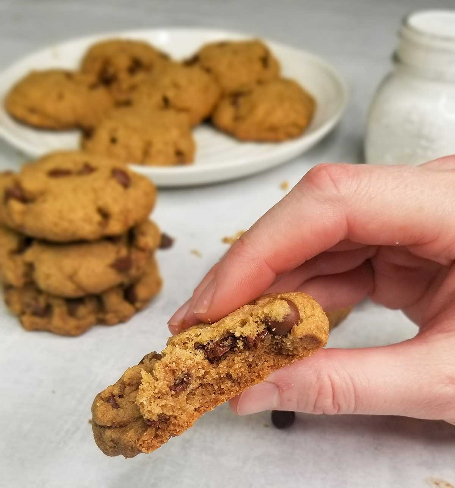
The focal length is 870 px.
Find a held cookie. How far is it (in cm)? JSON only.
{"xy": [204, 372], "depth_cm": 23.3}
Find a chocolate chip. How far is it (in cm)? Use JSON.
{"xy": [285, 322], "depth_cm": 22.8}
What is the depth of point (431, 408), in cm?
23.7
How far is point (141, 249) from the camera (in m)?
0.32
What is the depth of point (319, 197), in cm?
24.4
